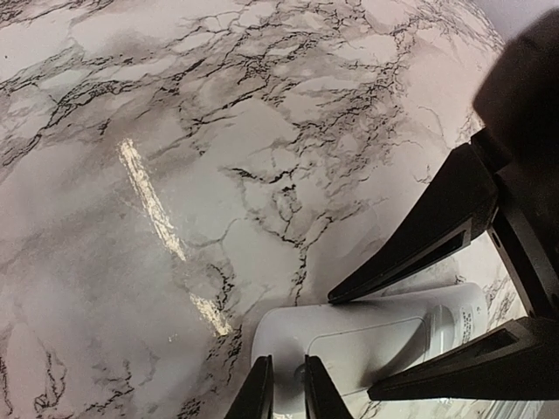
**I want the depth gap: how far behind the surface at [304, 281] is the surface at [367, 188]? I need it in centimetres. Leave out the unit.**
2.4

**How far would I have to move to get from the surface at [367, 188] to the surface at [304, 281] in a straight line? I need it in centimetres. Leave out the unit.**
6.0

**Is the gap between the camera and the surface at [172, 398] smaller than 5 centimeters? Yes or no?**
no

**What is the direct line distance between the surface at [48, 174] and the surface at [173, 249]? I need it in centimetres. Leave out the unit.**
6.1

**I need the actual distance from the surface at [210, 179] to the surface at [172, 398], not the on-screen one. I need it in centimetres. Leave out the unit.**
8.9

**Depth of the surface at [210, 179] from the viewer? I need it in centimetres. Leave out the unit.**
11.7

